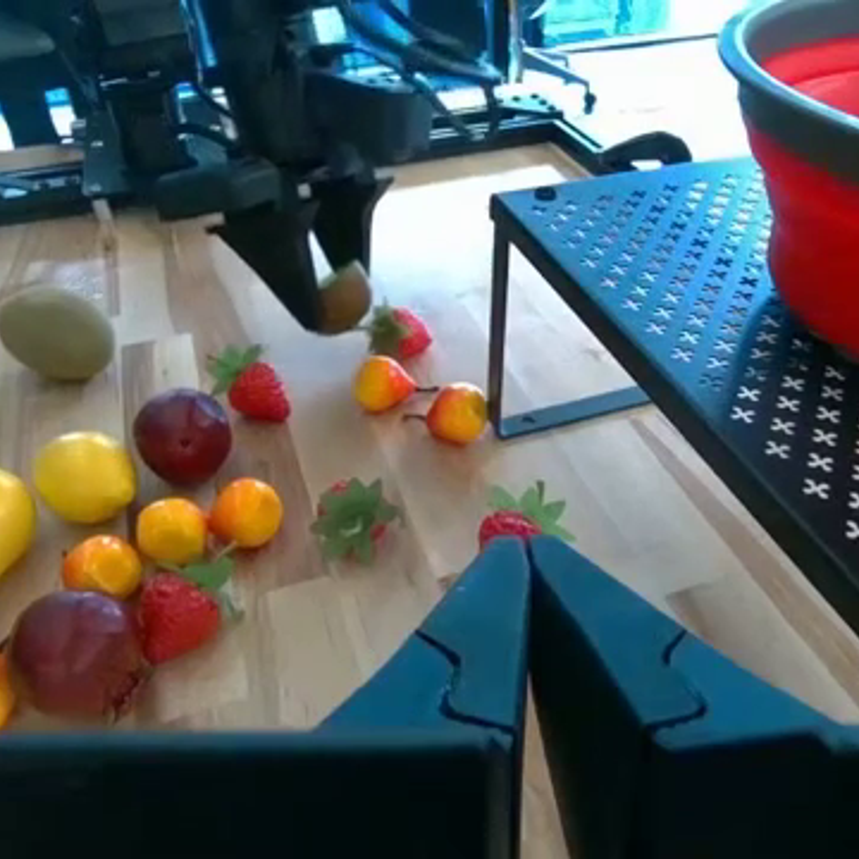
> If the image is split into two equal columns numbered 0 and 1 from the left, which holds the yellow lemon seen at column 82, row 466, column 0 or column 1?
1. column 1
2. column 0
2
> Suppose the yellow lemon gets flicked horizontally so it leaves the picture as soon as possible. Does it go left or right?
1. left
2. right
1
> If a waterline drawn on the image rose steadily from its bottom edge, which of the green fruit seen at column 51, row 323 or the yellow lemon would it reach last?
1. the green fruit
2. the yellow lemon
1
